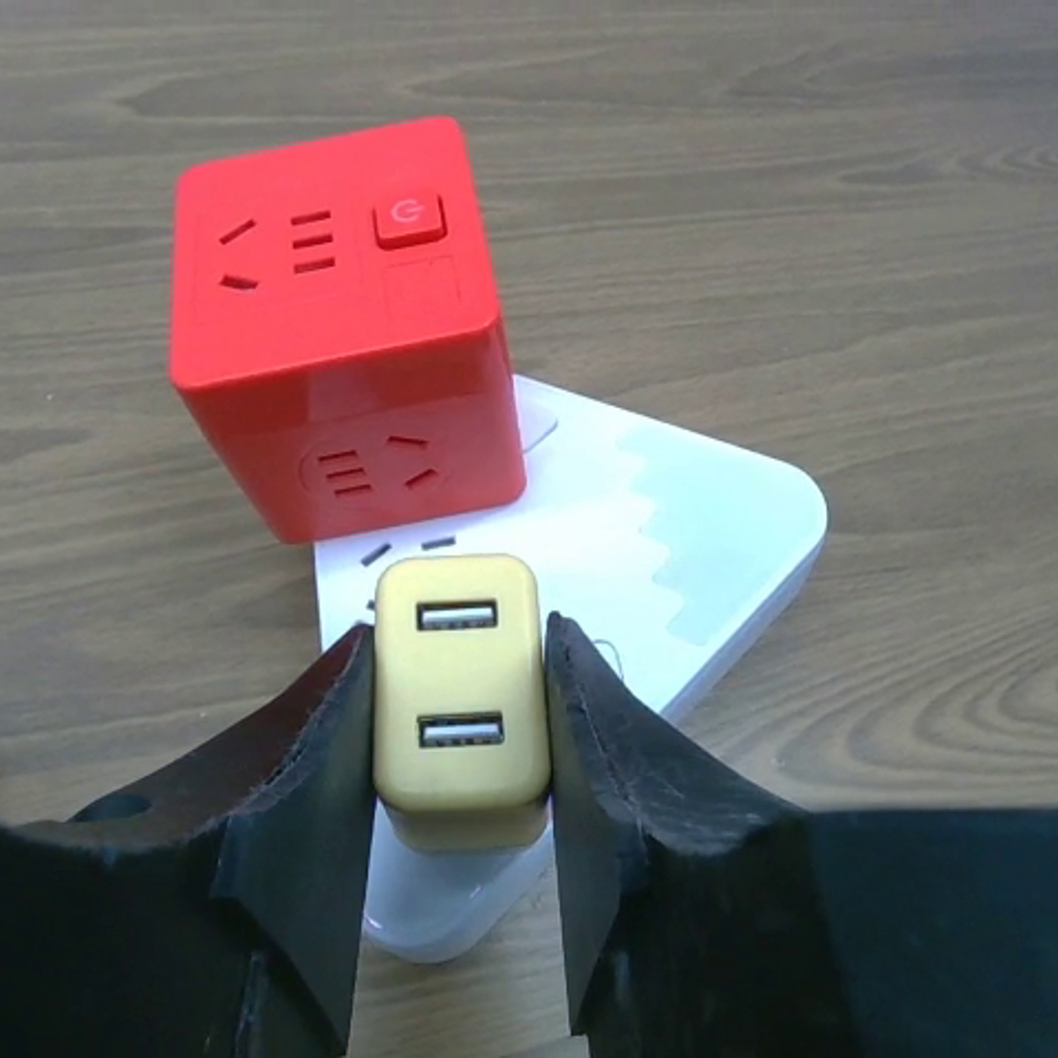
Q: A tray lid slides in from the camera's right side. Which is hidden last: the plug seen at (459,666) or the white power strip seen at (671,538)?
A: the plug
Q: If the image were wrongly displayed as its mirror image, which way would one look from the white power strip to find the red cube socket, left or right?
A: right
Q: Is it false that the red cube socket sits right of the photo's centre?
A: yes
Q: Zoomed in at the bottom of this image and scrolling up, which of the red cube socket or the white power strip comes into view first?
A: the white power strip
Q: If the screen darkens row by row starting at the bottom, which of the white power strip or the red cube socket goes dark first?
A: the white power strip
Q: To make 'the white power strip is ___ the camera than the plug' false, which would you put in the blank, closer to or farther from?
A: closer to
